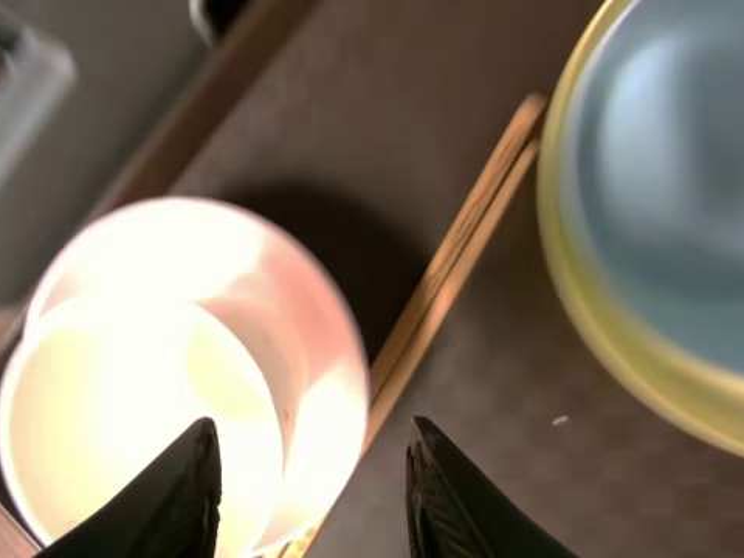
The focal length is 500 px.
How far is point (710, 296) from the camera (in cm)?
17.3
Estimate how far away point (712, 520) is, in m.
0.179
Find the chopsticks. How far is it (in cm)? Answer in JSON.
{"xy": [459, 265], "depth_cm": 18.5}
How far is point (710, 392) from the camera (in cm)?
16.7
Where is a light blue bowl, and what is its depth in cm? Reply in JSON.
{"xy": [713, 155], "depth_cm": 16.9}
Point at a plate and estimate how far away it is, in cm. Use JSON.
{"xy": [622, 357], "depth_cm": 17.2}
